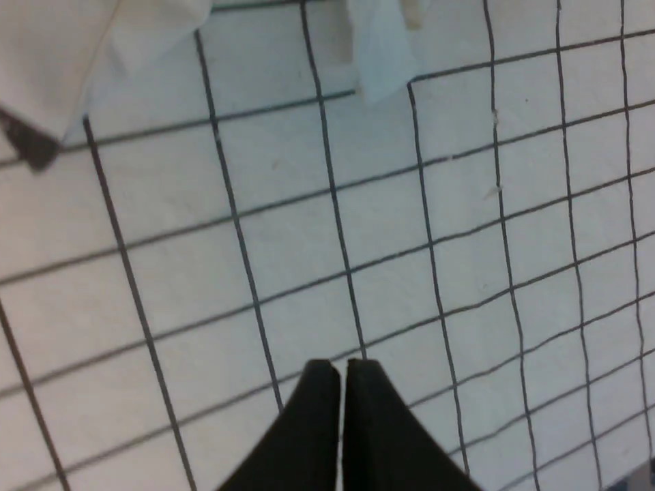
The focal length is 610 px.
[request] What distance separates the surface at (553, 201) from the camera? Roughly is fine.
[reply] 34 cm.
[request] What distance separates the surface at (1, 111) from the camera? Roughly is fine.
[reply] 22 cm.
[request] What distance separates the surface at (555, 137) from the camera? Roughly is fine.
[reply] 33 cm.
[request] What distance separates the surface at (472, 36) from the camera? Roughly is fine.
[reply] 30 cm.
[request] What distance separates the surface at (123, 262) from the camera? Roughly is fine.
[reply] 24 cm.
